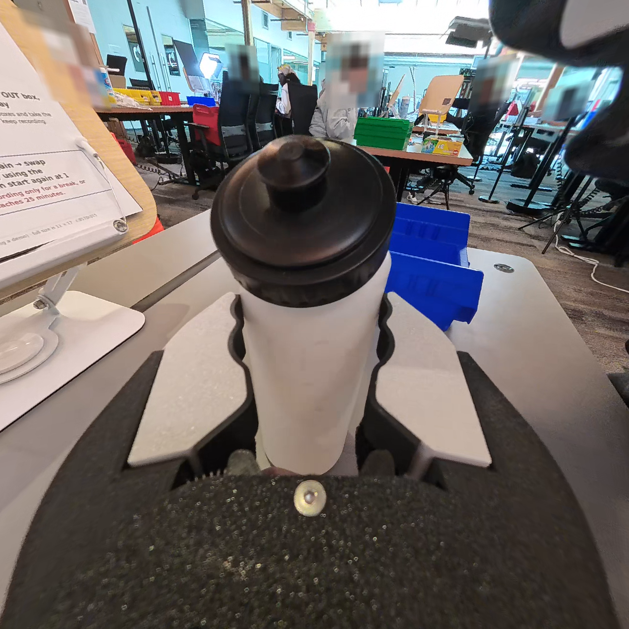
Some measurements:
From the lens, point (74, 387) is about 26.5 cm away.
Along the optical axis, point (583, 212) lies beyond point (75, 147) by 227.5 cm.
The z-distance from the camera to point (165, 167) is 378.1 cm.
Point (567, 171) is at a depth of 361.3 cm.
Between point (77, 177) and point (374, 440), the one that lies farther from the camera is point (77, 177).
Straight-line distance, point (165, 167) to point (374, 440): 478.6 cm.
